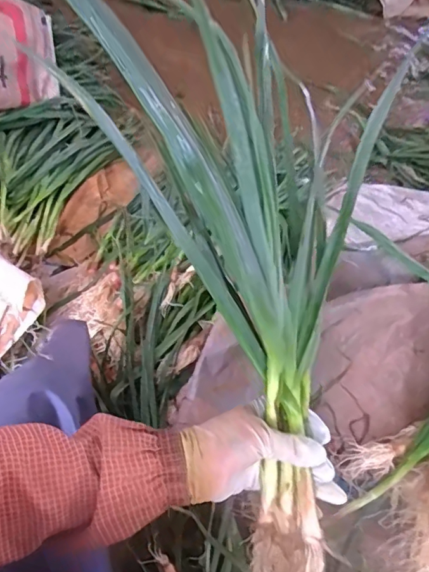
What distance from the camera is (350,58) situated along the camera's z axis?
210.3 centimetres

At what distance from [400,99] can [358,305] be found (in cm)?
158.6

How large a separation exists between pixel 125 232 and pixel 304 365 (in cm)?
64.2

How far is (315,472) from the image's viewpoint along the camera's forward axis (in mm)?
393

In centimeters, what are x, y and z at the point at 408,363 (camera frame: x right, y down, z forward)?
(23.1, 10.0, 61.0)

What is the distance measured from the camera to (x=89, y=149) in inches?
49.49

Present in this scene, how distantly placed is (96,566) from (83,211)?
88.9cm

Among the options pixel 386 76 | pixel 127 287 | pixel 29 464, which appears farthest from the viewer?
pixel 386 76

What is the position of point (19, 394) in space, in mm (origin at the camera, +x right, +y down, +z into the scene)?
(-217, 120, 486)

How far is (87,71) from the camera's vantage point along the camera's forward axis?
134.2 cm

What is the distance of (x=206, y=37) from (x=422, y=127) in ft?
5.00

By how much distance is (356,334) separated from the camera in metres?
0.61

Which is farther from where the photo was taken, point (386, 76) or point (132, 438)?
point (386, 76)

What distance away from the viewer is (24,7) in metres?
1.20

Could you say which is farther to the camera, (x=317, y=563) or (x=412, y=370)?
(x=412, y=370)

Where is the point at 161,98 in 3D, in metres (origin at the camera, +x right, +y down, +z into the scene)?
(-0.039, -0.124, 0.337)

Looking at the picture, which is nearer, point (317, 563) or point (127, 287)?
point (317, 563)

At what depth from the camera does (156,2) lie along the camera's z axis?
2.07 m

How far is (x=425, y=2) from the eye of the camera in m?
2.49

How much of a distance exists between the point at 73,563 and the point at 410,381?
1.459 ft

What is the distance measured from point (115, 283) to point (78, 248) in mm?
344

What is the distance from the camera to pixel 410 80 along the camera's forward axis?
6.474 feet

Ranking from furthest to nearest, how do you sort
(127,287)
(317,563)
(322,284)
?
(127,287) > (322,284) > (317,563)
